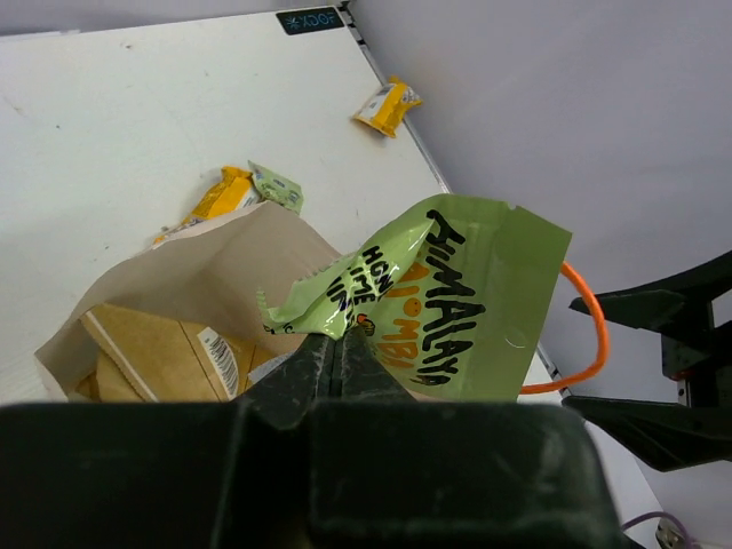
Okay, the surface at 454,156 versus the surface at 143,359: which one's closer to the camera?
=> the surface at 143,359
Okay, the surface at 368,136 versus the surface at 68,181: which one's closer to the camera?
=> the surface at 68,181
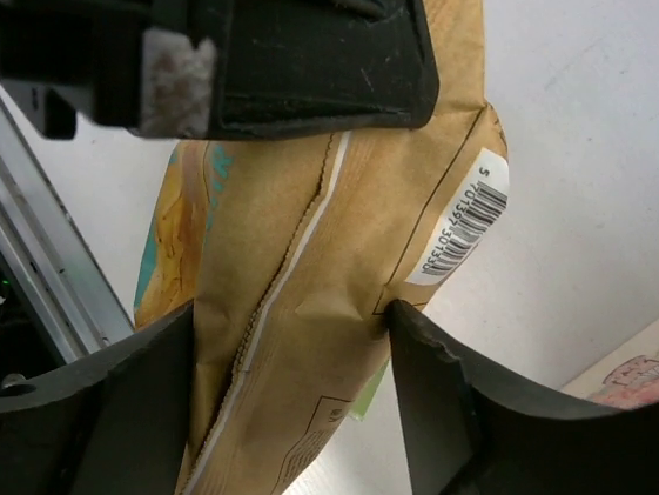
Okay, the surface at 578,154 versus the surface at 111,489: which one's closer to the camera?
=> the surface at 111,489
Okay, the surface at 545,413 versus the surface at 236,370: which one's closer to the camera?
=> the surface at 545,413
